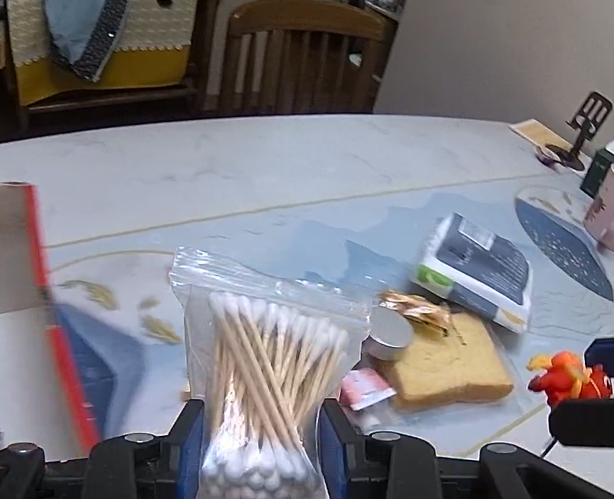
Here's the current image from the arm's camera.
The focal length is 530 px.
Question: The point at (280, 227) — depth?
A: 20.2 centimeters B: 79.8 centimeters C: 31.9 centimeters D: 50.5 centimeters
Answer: D

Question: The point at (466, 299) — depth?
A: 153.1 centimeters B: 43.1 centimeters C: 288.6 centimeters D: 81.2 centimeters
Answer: B

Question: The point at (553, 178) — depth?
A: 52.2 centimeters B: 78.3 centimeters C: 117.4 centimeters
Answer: B

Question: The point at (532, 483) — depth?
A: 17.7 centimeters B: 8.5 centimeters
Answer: B

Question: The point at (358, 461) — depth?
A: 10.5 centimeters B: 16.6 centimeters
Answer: A

